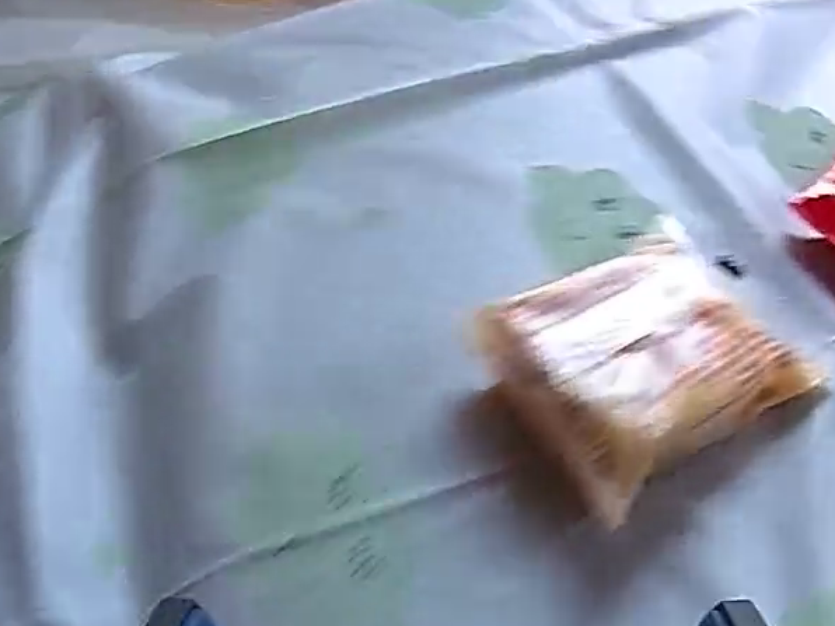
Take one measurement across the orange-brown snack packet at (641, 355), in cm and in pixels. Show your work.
Real size ~ 5.8 cm
Opposite edges: (582, 269), (704, 447)
Size in pixels = sqrt((704 - 582)**2 + (447 - 269)**2) = 216 px
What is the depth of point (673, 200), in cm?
27.6
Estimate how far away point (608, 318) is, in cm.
21.9
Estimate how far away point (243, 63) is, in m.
0.356
